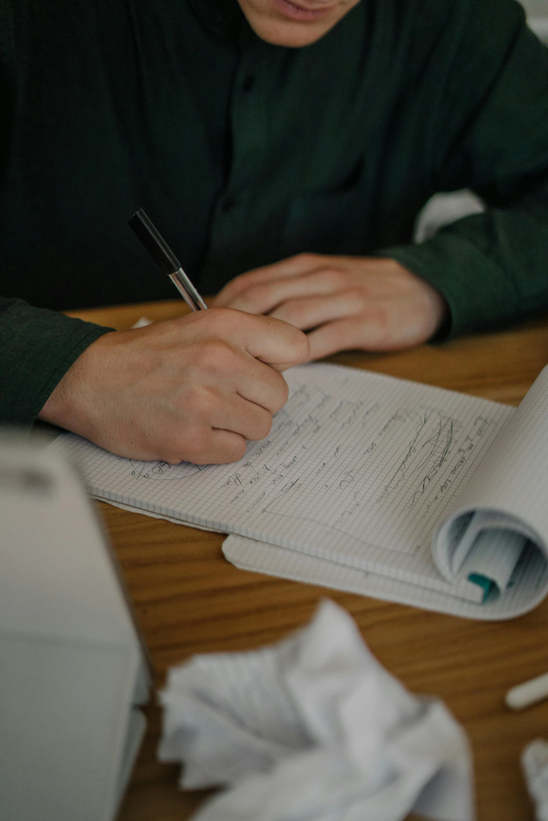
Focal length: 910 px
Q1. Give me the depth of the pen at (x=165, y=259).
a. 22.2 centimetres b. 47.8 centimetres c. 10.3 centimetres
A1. b. 47.8 centimetres

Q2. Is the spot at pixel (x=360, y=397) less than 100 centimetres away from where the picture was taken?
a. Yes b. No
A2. a. Yes

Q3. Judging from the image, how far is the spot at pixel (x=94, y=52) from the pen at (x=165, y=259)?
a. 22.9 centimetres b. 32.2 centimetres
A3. a. 22.9 centimetres

